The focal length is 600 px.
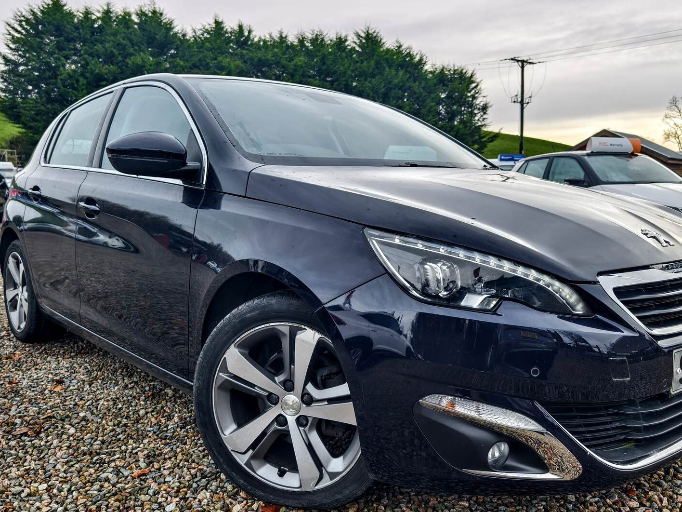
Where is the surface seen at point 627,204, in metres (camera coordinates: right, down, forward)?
(1.17, -0.21, 2.41)

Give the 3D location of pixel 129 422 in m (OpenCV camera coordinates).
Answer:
(-0.99, 0.78, 2.85)

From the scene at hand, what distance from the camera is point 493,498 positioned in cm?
210

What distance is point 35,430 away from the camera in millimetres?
2781

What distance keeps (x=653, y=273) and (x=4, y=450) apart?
2621 millimetres

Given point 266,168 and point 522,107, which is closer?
point 266,168

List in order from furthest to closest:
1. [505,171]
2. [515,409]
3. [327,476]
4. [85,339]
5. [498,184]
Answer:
[85,339] > [505,171] > [498,184] > [327,476] > [515,409]

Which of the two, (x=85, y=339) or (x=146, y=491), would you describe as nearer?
(x=146, y=491)

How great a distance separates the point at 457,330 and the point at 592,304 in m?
0.39

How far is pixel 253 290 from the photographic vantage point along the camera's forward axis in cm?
222

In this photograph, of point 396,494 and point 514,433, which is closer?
point 514,433

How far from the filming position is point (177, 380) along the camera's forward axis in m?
2.50

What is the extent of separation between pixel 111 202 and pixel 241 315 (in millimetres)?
1192

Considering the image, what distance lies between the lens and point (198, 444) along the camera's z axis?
2.60m

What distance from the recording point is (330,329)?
181 cm

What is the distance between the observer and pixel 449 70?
3932cm

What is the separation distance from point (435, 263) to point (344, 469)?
738mm

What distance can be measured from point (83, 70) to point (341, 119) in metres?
30.7

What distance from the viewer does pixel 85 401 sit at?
3111 millimetres

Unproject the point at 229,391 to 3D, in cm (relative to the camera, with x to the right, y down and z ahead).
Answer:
(-40, 48, 215)

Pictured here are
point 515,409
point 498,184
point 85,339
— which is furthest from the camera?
point 85,339

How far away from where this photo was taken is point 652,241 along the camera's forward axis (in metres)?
1.96

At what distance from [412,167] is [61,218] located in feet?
6.57
